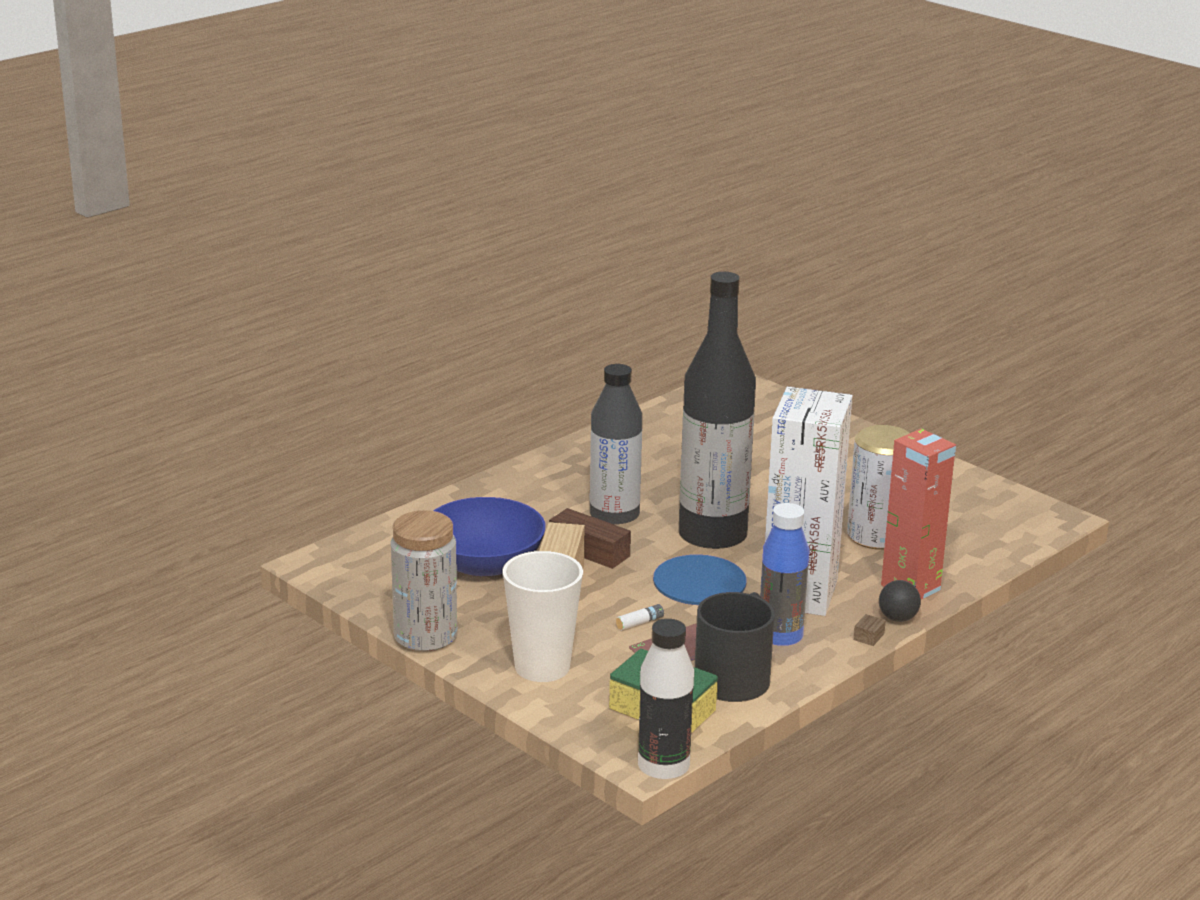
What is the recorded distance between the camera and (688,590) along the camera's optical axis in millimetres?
2132

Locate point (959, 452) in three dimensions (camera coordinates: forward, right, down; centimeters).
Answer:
(407.5, 71.4, 0.5)

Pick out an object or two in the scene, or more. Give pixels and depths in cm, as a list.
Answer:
- block (869, 630): 204.5 cm
- cup (542, 612): 193.7 cm

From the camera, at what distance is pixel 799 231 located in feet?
16.882

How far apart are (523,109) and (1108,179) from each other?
1679 mm

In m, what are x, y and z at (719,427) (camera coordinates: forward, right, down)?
(2.151, 0.125, -0.024)

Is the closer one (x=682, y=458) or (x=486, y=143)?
(x=682, y=458)

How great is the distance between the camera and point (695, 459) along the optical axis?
217.8cm

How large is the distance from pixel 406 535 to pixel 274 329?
104.81 inches

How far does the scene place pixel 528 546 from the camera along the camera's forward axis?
2.129 meters

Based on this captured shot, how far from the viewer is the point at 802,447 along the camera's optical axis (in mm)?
2020

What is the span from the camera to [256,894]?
2.841 meters

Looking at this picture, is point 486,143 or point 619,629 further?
point 486,143

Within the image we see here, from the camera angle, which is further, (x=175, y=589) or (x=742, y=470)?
(x=175, y=589)

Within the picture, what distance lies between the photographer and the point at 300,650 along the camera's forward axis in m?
3.393

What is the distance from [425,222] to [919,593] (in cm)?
324.8

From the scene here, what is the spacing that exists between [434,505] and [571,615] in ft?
1.264

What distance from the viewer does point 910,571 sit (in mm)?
2114
